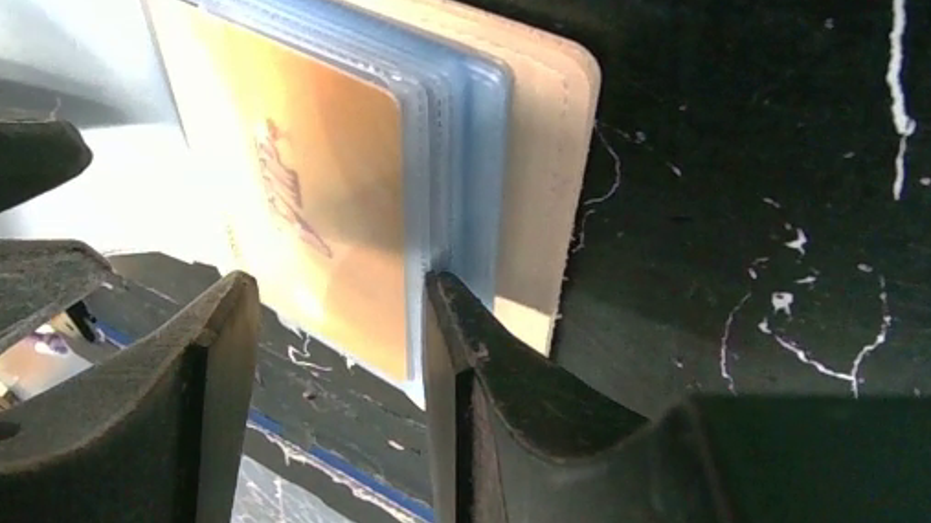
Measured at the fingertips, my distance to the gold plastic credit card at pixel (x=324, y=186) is 0.02 meters.
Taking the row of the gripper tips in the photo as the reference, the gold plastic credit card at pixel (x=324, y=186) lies above it.
